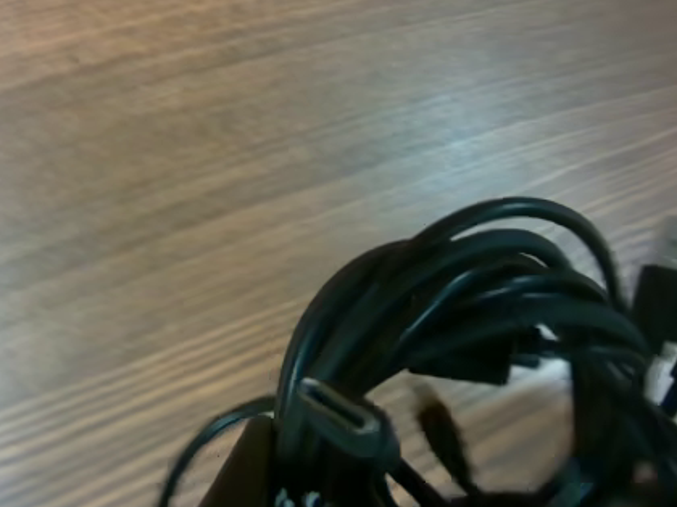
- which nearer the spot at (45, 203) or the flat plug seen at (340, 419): The flat plug seen at (340, 419).
